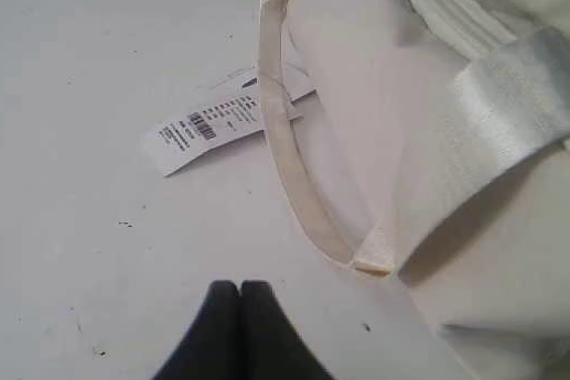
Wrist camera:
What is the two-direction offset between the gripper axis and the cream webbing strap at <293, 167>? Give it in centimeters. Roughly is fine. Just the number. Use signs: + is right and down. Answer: [4, 4]
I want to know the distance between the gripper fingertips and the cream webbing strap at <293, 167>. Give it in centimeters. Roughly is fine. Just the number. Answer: 21
